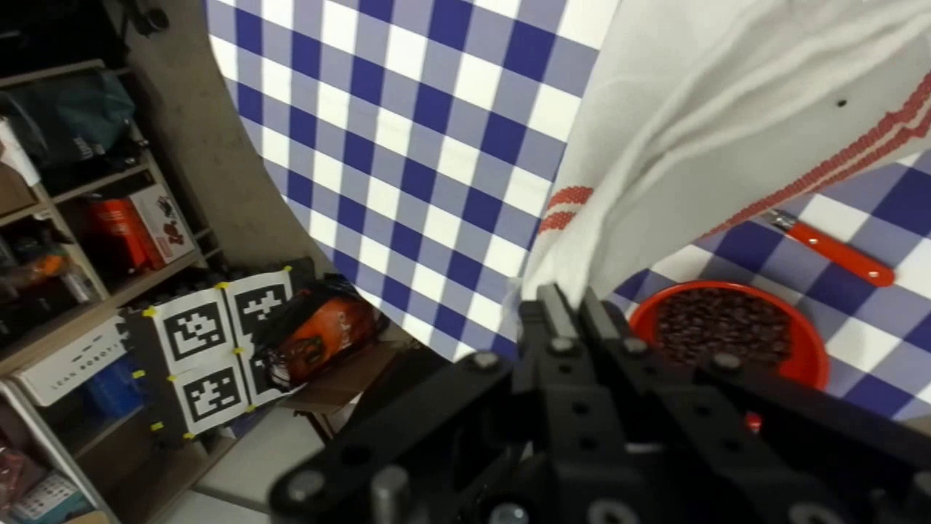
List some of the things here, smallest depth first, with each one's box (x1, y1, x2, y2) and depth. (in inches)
- red-handled peeler: [764, 210, 895, 287], 17.2 in
- red bowl: [630, 281, 830, 390], 18.5 in
- coffee beans: [656, 288, 791, 368], 20.3 in
- blue checkered tablecloth: [206, 0, 931, 418], 23.1 in
- white box: [14, 314, 126, 406], 59.5 in
- wooden shelf: [0, 251, 199, 375], 61.5 in
- dark green bag: [0, 70, 135, 168], 67.1 in
- orange black bag: [254, 275, 388, 392], 68.6 in
- red box: [91, 198, 165, 270], 72.5 in
- white box: [129, 184, 195, 265], 76.9 in
- wooden shelf: [105, 437, 236, 524], 82.4 in

